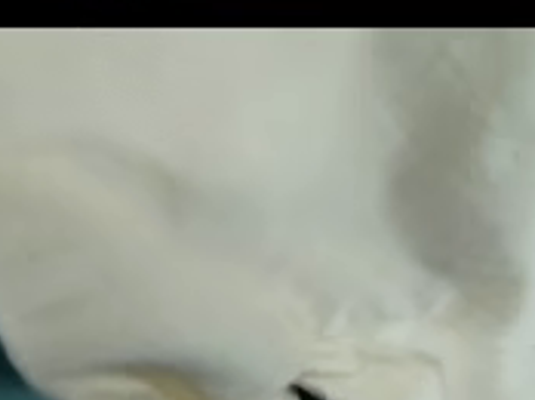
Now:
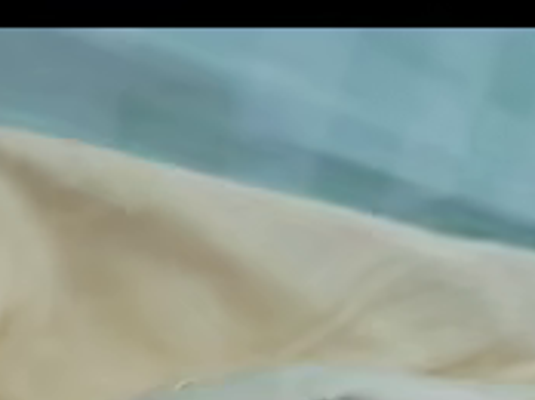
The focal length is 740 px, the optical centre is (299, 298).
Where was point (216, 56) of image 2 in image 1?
out of view
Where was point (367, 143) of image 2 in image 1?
out of view
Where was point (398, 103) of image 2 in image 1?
out of view
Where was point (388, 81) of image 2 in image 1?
out of view
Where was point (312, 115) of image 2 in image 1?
out of view
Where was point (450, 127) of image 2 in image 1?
out of view
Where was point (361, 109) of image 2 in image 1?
out of view
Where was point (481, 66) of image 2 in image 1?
out of view
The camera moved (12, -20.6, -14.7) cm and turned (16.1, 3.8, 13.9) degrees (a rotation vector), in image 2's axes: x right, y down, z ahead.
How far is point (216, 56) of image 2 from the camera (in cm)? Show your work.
Same point in image 1: out of view, so can't triangulate
Depth ~ 22.0 cm
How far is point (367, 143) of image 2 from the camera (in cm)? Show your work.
Same point in image 1: out of view, so can't triangulate
Depth ~ 27.1 cm
